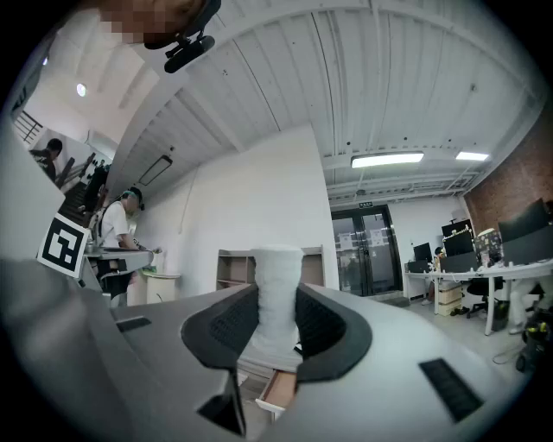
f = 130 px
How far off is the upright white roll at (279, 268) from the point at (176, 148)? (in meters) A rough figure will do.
Close to 2.63 m.
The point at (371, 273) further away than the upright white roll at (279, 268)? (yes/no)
Yes
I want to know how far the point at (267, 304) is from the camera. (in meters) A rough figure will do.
Approximately 0.10 m.
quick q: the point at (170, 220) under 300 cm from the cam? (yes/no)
Yes
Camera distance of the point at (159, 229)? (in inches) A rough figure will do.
76 in or so.
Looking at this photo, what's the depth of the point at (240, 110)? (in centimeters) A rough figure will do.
131 cm, roughly.
